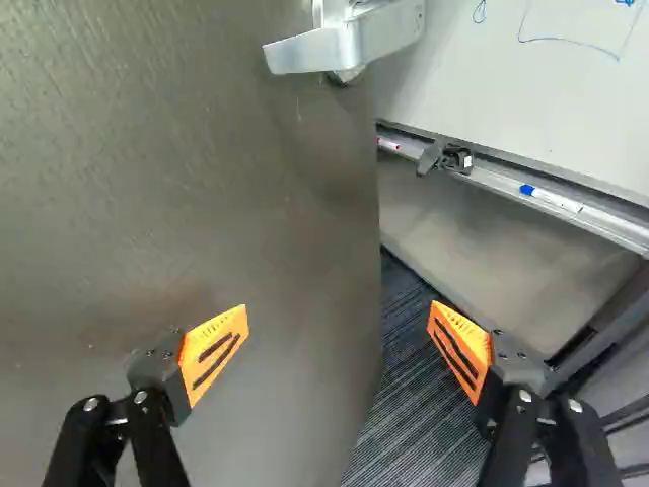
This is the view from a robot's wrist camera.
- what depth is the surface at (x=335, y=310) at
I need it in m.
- 0.370 metres
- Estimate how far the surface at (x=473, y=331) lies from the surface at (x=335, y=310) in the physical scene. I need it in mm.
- 247 millimetres
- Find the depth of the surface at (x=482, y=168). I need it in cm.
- 63.3 centimetres
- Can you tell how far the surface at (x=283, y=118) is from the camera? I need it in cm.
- 18.7 centimetres
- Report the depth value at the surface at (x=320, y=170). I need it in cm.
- 25.0 centimetres
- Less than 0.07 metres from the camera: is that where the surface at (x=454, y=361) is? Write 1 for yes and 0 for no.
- 0
